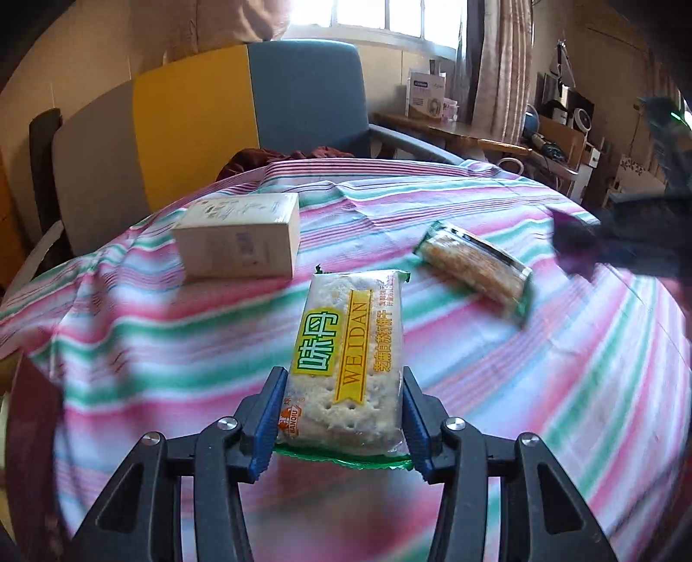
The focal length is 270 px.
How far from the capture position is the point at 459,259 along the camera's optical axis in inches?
7.75

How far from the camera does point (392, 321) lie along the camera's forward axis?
0.119 meters

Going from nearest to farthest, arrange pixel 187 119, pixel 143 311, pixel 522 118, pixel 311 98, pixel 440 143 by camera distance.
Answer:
pixel 143 311, pixel 187 119, pixel 311 98, pixel 440 143, pixel 522 118

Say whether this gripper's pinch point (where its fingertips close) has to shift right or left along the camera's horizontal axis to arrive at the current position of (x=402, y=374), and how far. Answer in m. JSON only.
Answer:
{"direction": "right", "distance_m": 0.025}

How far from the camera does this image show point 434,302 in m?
0.188

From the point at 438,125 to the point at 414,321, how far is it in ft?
3.274

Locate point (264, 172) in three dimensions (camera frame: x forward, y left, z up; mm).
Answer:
(326, 104, 178)

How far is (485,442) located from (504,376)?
98 millimetres

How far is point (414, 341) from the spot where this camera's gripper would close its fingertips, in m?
0.059

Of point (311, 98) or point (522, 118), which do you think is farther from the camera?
point (522, 118)

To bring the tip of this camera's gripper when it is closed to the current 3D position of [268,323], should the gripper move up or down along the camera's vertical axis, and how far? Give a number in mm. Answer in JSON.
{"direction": "up", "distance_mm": 20}

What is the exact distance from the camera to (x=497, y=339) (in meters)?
0.162

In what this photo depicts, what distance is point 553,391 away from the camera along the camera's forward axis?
0.418 feet

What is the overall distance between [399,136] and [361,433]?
2.681 ft

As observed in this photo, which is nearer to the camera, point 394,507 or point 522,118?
point 394,507

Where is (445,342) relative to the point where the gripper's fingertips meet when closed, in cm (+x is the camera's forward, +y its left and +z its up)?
(3.2, -6.8, 0.8)

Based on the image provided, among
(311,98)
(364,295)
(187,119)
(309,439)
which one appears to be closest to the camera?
(309,439)

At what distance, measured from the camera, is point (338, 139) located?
29.20 inches

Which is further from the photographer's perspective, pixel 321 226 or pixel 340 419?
pixel 321 226

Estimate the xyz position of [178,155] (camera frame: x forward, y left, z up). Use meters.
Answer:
(0.583, 0.471, 0.424)

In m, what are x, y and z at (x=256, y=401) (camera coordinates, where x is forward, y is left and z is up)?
(0.089, 0.030, -0.036)

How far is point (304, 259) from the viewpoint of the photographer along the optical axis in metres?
0.220

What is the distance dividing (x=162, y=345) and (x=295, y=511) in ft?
0.443

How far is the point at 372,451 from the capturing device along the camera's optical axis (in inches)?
3.46

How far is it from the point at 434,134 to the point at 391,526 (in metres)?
0.973

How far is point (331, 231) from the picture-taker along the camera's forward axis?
251 mm

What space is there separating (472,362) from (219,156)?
0.802m
